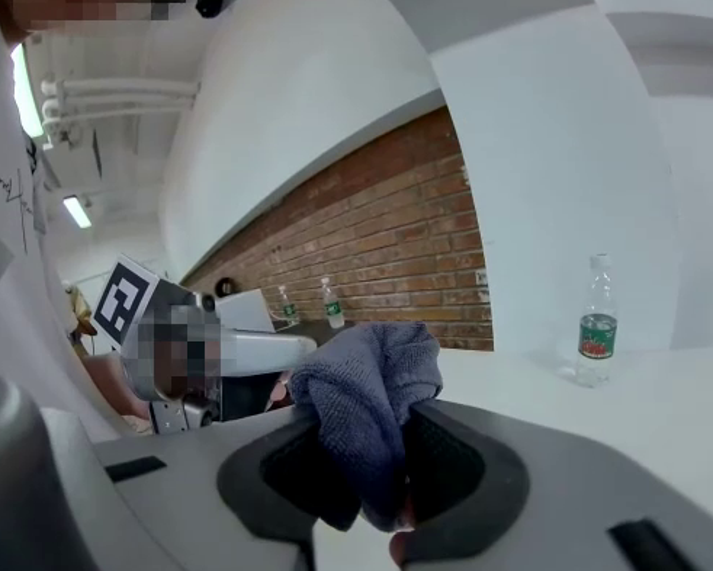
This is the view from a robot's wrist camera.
I'd like to know how much farther the spot at (350,318) is than the spot at (392,157) from where the camera is. Use centimeters. No need to be exact. Tell me briefly.
Answer:
Close to 34 cm.
I'd like to know how much farther the spot at (500,310) is than the cloth seen at (368,395) from where the camera is. Use centimeters. No need to be exact. Tell me briefly.
Answer:
Close to 33 cm.
I'd like to know how much farther the spot at (397,288) is than the spot at (360,440) from where the camera is. Use centimeters. No need to be exact. Tell me briefly.
Answer:
Close to 70 cm.
Distance of the spot at (204,214) from the lens in centimeters? No need to be exact. Tell me briefly.
Answer:
About 156 cm.
Say the depth of the spot at (269,236). Use centimeters. No need to be exact. Tell me briefly.
Answer:
Roughly 123 cm from the viewpoint.
Estimate the real-world distance between the cloth seen at (368,395) and the spot at (392,157). Use centimeters. No need to be exact. Tell me briefly.
Answer:
Somewhere around 74 cm.
